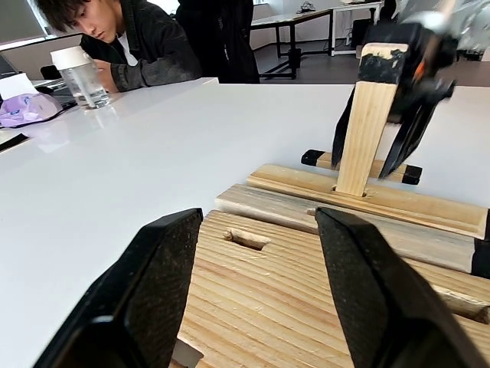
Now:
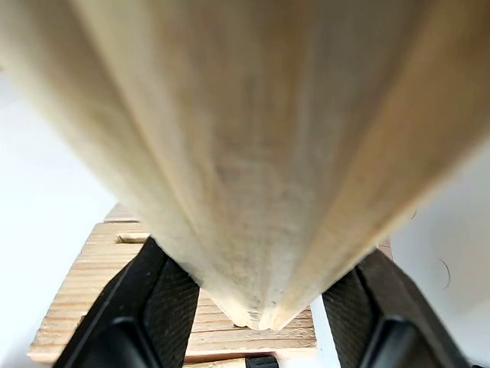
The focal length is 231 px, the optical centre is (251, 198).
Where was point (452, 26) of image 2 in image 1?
out of view
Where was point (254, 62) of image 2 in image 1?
out of view
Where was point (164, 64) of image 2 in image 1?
out of view
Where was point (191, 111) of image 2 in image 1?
out of view
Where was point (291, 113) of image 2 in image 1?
out of view
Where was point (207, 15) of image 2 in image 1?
out of view
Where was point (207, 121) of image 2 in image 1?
out of view
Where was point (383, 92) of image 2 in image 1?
out of view
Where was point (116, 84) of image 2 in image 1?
out of view
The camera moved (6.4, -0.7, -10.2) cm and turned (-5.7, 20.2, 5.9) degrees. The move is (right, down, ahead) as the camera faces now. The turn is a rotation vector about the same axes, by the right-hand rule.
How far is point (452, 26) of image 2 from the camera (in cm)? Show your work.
Match in image 1: out of view, so can't triangulate
Estimated depth ≈ 3.5 cm
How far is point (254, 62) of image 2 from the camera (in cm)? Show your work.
Match in image 1: out of view, so can't triangulate
Estimated depth ≈ 3.9 cm
